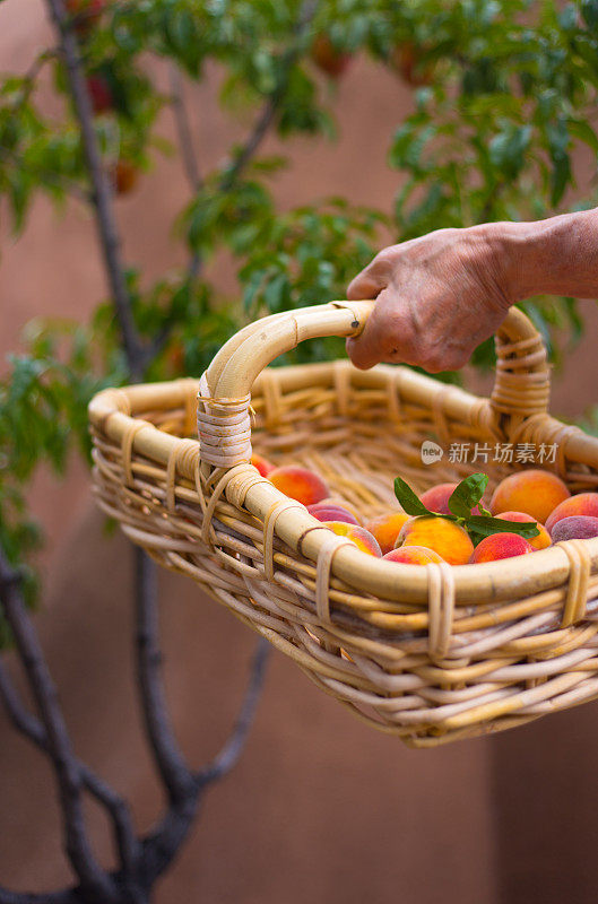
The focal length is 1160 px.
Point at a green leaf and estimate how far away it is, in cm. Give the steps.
Position in the image: (501, 527)
Opposite edges: (467, 523), (538, 530)
Span in the image = sqrt((538 - 467)**2 + (530 - 523)**2) = 71 px
Real span ~ 5.2 cm
Distance from the camera = focal length * real span / span in the image = 1160 * 5.2 / 71 = 85.0 cm
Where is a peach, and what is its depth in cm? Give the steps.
Position in the image: (529, 494)
Opposite edges: (491, 500), (568, 489)
Span in the image = sqrt((568 - 491)**2 + (500 - 489)**2) = 78 px
Real span ~ 6.4 cm
Distance from the camera = focal length * real span / span in the image = 1160 * 6.4 / 78 = 95.2 cm
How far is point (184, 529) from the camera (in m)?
0.90
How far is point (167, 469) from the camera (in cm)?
90.6
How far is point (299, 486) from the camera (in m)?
0.99
